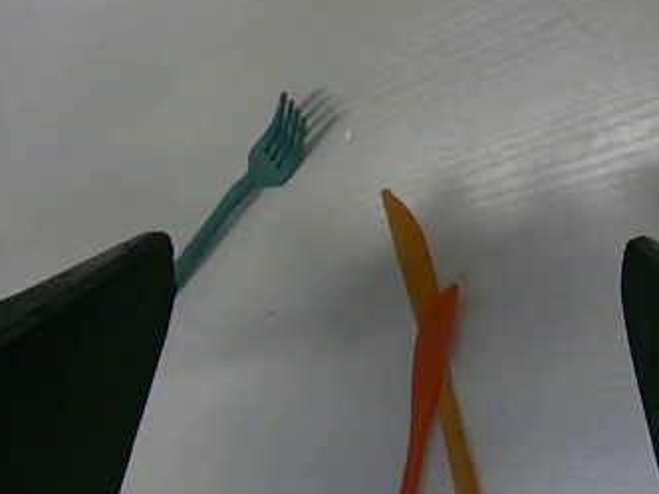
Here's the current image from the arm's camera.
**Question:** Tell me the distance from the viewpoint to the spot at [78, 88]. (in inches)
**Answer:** 17 inches

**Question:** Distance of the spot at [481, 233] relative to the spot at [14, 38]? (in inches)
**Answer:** 12 inches

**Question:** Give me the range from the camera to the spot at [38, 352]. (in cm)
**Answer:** 11 centimetres

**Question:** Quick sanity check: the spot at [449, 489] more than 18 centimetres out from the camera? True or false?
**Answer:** true

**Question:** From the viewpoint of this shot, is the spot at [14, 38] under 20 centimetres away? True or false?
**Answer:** false

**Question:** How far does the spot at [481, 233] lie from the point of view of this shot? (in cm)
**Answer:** 29 centimetres

